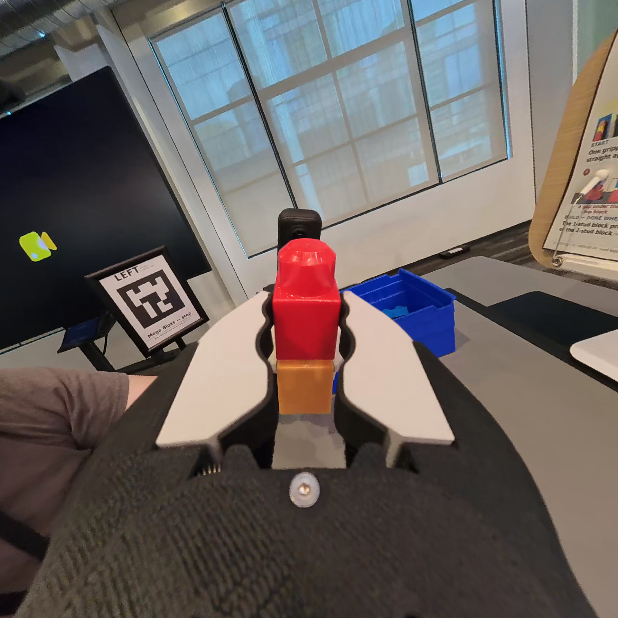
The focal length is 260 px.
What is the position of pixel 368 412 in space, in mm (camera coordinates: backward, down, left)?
(-69, 28, -16)

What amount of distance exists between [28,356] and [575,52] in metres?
5.925

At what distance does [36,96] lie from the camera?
92.12 inches

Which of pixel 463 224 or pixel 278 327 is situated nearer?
pixel 278 327

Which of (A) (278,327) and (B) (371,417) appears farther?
(A) (278,327)

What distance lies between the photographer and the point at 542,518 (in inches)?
1.96

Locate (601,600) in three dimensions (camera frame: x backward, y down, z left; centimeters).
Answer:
(-17.1, 19.3, -19.3)

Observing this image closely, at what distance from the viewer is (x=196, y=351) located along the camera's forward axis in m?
0.090

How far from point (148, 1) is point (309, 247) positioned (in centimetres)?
347.1

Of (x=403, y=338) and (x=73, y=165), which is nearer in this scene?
(x=403, y=338)

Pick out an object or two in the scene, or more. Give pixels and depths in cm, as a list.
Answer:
- orange block (304, 388): 13.9 cm
- red block (306, 321): 12.1 cm
- instruction board (585, 187): 27.0 cm
- blue bin (425, 321): 39.4 cm

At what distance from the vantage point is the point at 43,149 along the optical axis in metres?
1.228

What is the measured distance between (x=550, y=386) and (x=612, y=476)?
4.40 inches

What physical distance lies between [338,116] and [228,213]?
4.830 feet

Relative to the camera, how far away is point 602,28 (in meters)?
2.056

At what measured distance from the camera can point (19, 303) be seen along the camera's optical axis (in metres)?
1.491

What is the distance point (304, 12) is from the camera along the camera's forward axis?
2281 mm

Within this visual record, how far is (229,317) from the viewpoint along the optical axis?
0.107 m
